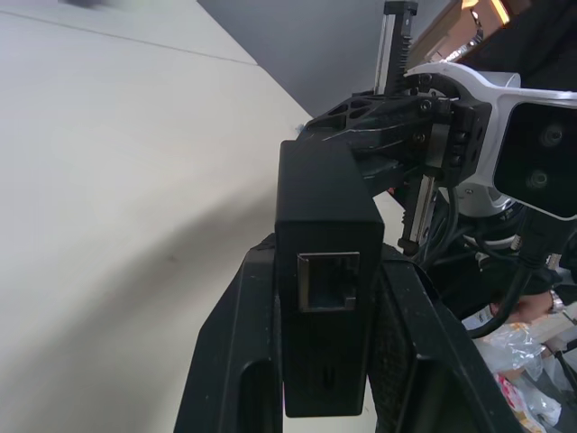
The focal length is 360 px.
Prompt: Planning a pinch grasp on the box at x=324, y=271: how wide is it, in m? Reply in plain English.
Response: I'd say 0.020 m.

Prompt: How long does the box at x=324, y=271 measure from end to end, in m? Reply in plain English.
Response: around 0.070 m

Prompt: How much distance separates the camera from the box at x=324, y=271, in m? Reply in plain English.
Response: Roughly 0.070 m.

